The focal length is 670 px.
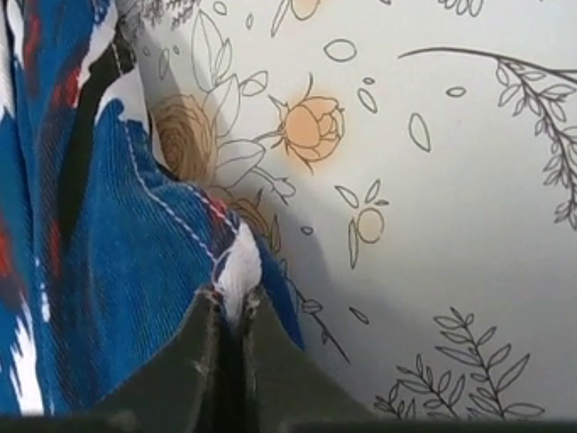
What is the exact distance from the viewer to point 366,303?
0.496 ft

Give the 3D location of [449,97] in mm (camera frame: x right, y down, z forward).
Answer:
(33, -25, 139)

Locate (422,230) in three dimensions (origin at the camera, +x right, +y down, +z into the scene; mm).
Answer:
(28, 3, 142)

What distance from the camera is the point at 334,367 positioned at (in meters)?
0.157

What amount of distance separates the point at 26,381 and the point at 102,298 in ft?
0.210

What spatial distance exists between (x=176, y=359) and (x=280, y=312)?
5.4 cm

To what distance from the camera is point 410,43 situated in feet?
0.479

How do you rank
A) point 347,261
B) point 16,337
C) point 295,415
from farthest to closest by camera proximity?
point 16,337
point 347,261
point 295,415

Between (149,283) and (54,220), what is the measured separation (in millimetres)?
42

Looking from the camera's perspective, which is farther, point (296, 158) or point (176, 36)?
point (176, 36)

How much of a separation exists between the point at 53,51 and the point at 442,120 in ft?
0.390

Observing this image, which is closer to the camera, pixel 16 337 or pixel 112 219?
pixel 112 219

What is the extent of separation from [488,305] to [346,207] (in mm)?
40

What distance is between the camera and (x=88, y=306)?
0.172m

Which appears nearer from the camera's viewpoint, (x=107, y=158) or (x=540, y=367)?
(x=540, y=367)

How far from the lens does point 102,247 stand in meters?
0.170

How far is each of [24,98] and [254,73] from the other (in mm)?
78

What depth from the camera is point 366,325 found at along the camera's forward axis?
0.151m

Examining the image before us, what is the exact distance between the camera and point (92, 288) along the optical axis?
172 mm

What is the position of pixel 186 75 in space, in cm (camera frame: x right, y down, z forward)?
(-3.1, -4.3, 19.9)

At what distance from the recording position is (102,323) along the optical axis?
16.9cm

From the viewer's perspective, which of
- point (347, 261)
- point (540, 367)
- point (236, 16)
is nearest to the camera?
point (540, 367)

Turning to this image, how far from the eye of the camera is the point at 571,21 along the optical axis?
0.403 ft
